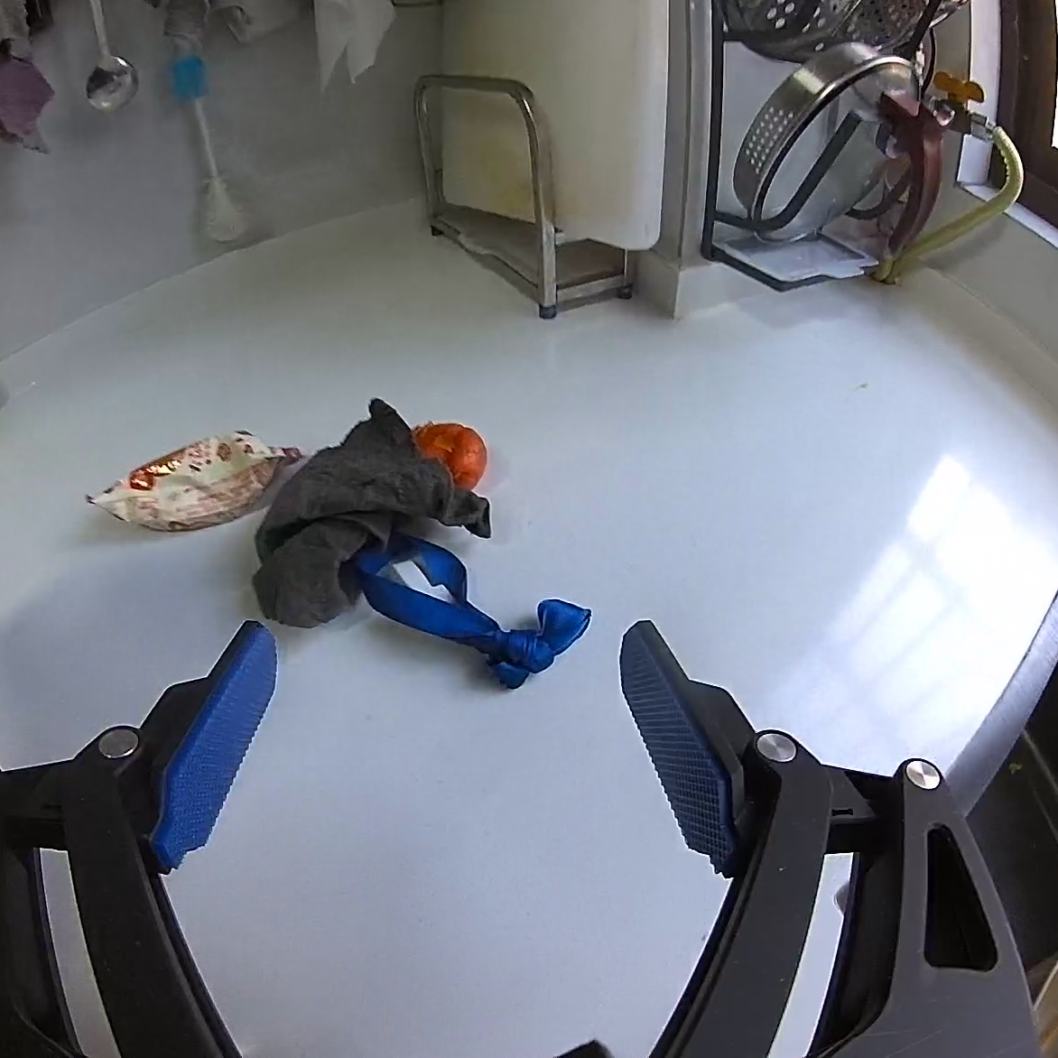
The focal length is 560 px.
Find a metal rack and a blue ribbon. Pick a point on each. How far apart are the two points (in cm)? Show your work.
Metal rack: at (558, 273), depth ~ 36.8 cm
Blue ribbon: at (517, 656), depth ~ 19.5 cm
Difference in the image plane ~ 22.5 cm
Depth difference = 36.8 - 19.5 = 17.3 cm
Straight-line distance = sqrt(difference in the image plane**2 + depth difference**2) = sqrt(22.5**2 + 17.3**2) = 28.4 cm
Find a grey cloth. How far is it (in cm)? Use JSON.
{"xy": [342, 505], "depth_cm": 21.9}
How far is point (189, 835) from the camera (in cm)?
6.5
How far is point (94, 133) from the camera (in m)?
0.325
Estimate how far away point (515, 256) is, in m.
0.396
